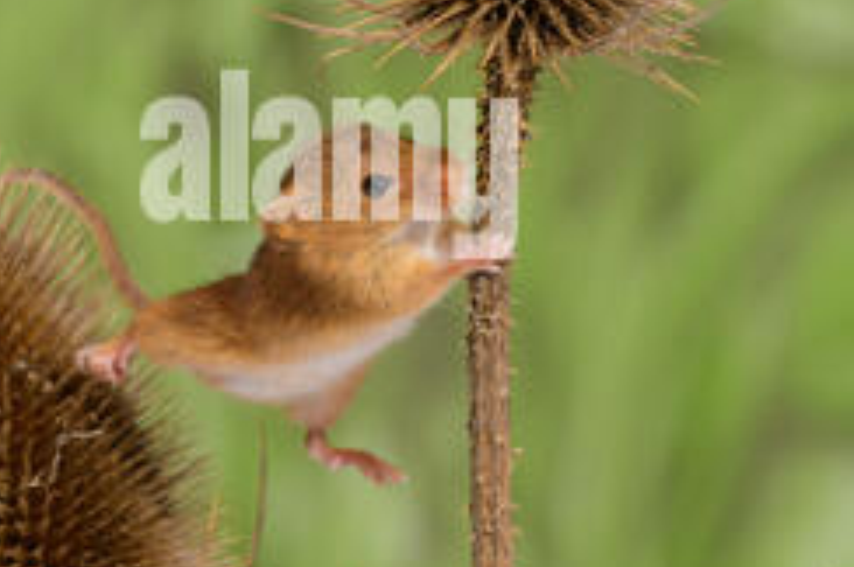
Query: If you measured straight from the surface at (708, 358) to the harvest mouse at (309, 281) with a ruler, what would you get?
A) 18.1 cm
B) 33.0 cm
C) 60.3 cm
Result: A)
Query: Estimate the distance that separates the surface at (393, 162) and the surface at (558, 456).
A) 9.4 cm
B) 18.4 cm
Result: B)
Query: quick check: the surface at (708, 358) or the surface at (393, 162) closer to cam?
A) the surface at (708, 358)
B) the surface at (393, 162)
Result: B)
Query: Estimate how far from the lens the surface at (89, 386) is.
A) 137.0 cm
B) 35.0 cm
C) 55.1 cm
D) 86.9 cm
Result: B)
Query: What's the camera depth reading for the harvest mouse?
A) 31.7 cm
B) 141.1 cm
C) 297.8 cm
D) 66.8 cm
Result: A)
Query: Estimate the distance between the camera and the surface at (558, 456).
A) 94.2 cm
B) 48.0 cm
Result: B)
